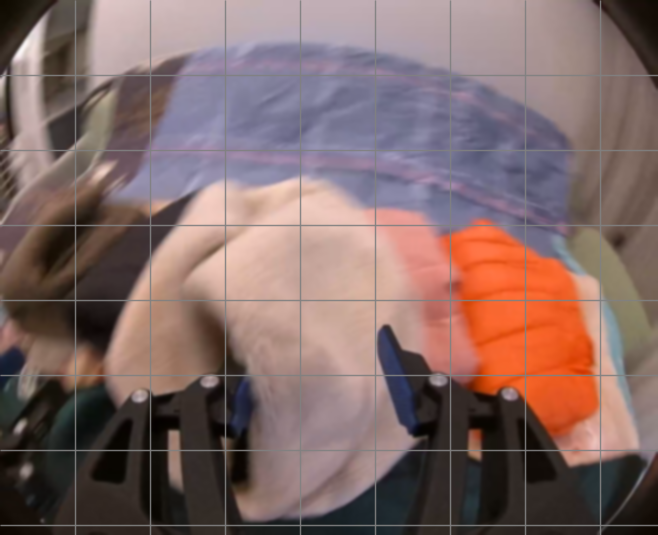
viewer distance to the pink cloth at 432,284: 22.9 cm.
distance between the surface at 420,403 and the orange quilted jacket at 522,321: 24.9 cm.
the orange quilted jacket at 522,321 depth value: 22.2 cm.
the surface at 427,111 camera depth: 63.2 cm.
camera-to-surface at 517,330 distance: 21.7 cm.
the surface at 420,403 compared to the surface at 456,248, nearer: The surface at 420,403.
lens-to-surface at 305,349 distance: 11.8 cm.
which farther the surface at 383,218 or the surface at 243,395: The surface at 383,218.
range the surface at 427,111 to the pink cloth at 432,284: 67.7 cm.
